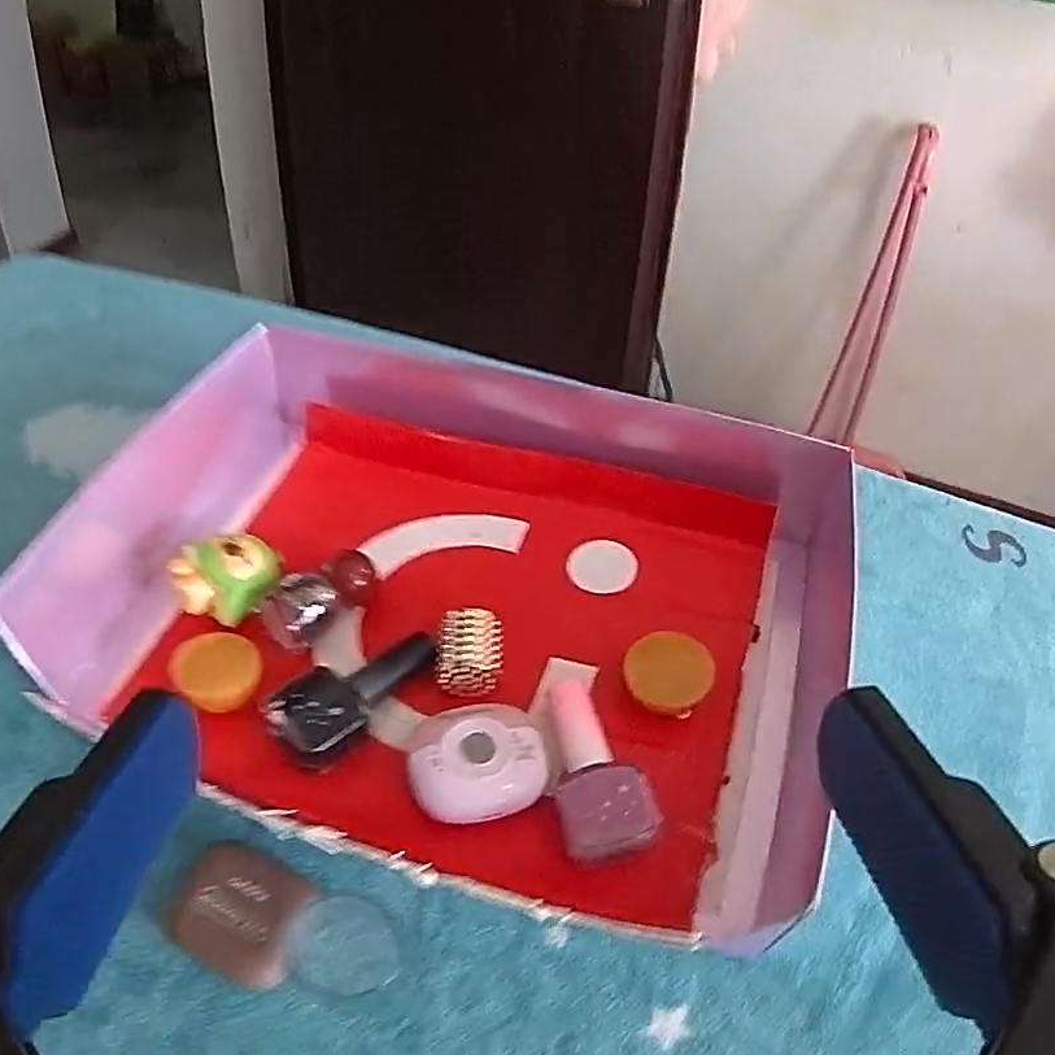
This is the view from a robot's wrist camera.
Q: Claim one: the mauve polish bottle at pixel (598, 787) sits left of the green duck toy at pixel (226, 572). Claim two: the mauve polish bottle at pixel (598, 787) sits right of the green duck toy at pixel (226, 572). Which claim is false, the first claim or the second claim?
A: The first claim.
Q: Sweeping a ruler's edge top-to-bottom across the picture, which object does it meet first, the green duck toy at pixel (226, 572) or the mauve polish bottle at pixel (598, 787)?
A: The green duck toy.
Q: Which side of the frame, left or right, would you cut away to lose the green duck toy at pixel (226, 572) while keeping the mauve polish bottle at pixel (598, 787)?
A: Left.
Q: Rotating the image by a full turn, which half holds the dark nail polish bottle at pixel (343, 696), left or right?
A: Left.
